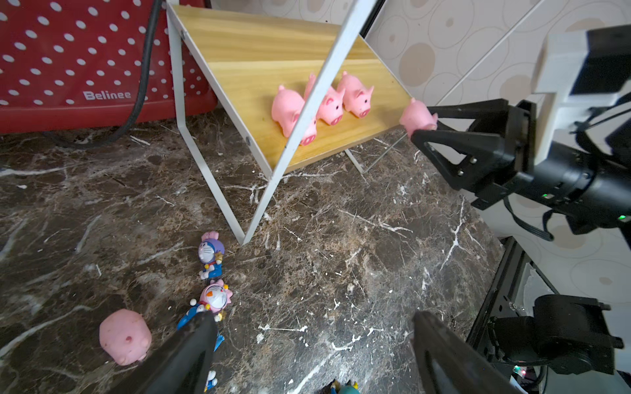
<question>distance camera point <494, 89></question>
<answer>21.4 inches.</answer>
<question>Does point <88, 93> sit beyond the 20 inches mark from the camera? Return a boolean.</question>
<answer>False</answer>
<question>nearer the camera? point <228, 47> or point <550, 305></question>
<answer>Point <228, 47>.</answer>
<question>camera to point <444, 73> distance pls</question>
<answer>24.0 inches.</answer>
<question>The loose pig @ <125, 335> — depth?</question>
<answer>7.8 inches.</answer>
